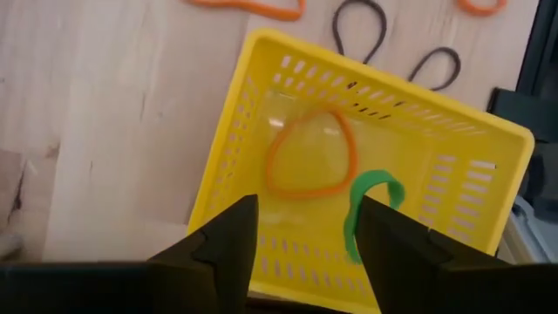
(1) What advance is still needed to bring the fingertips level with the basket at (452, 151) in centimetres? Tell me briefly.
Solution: 7.5 cm or so.
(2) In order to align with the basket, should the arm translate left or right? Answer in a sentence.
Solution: Pretty sure it's right.
